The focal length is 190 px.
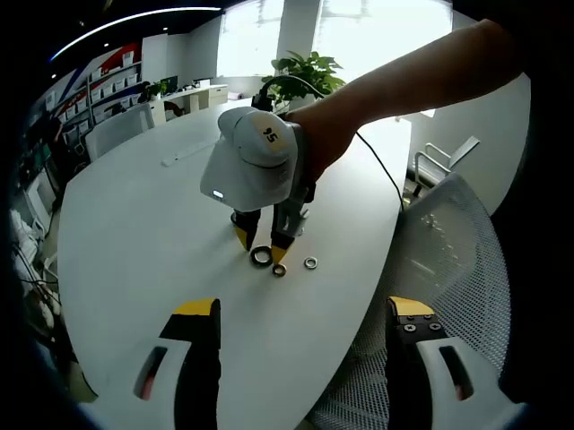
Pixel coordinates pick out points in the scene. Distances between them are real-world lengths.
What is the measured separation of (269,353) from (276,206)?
0.165 meters

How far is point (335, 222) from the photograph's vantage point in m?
0.332

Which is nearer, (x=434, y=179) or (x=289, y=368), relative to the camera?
(x=289, y=368)

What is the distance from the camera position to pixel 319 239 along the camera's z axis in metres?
0.300

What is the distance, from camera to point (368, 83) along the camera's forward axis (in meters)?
0.144

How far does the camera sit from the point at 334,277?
0.831 feet

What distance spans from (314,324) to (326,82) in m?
0.932

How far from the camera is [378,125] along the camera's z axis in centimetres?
100.6

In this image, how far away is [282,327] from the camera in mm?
196

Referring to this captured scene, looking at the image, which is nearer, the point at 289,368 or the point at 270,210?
the point at 289,368

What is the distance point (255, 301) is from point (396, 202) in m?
0.373

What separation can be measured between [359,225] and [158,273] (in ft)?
1.132

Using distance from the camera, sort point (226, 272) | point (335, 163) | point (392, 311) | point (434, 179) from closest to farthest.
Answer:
point (392, 311)
point (226, 272)
point (335, 163)
point (434, 179)

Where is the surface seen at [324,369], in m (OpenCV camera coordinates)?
(0.029, 0.168, 0.162)

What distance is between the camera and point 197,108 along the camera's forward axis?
7.240ft

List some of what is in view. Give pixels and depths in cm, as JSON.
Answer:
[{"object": "large washer", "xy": [256, 258], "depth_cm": 26.0}]

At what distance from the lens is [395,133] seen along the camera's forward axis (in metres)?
0.936

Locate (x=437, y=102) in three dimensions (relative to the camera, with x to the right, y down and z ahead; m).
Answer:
(0.154, -0.130, 0.138)
